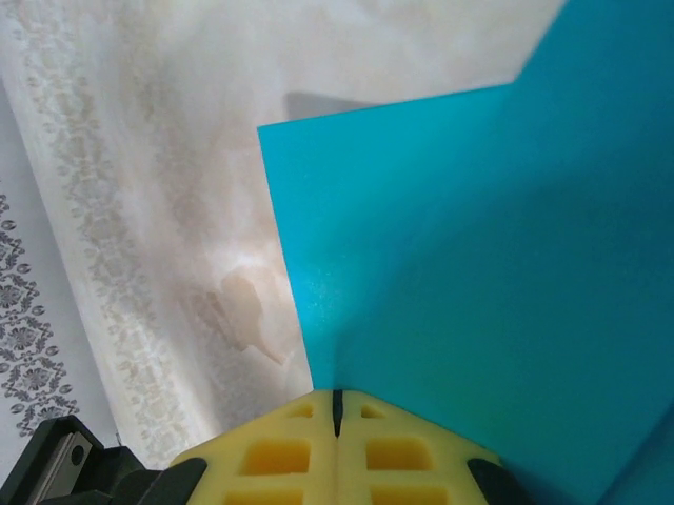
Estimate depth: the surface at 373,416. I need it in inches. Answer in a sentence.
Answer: From the viewpoint of this photo, the surface at 373,416 is 3.1 inches away.
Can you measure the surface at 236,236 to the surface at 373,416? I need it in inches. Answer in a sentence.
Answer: The 3D distance between the surface at 236,236 and the surface at 373,416 comes to 2.5 inches.
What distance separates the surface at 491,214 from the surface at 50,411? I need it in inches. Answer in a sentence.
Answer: The surface at 491,214 and the surface at 50,411 sit about 27.3 inches from each other.
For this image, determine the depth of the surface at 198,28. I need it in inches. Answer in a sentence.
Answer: Looking through the camera, the surface at 198,28 is about 4.0 inches away.
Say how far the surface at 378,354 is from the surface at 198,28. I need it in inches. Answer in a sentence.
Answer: Measured point to point, the surface at 378,354 and the surface at 198,28 are 3.5 inches apart.
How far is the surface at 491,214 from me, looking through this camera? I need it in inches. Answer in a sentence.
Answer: The estimated depth of the surface at 491,214 from the camera is 2.4 inches.
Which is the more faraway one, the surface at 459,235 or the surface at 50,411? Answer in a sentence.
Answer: When the surface at 459,235 and the surface at 50,411 are compared by camera distance, the farther is the surface at 50,411.
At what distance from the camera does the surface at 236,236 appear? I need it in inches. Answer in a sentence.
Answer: The distance between the lens and the surface at 236,236 is 4.6 inches.
